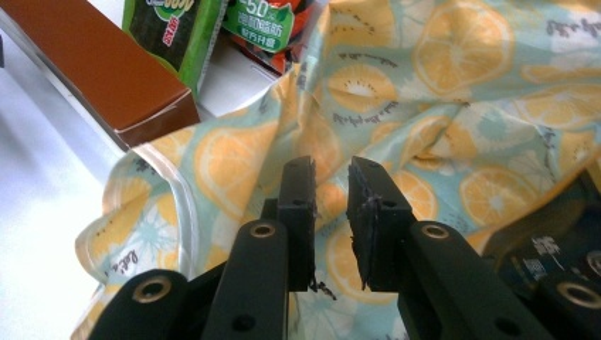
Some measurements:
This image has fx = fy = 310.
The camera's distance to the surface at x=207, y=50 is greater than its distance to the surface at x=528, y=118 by 4.8 cm.
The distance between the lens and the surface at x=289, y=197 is 8.2 cm.
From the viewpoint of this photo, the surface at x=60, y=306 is 16.9 cm away.
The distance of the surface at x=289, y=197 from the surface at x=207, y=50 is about 17.5 cm.
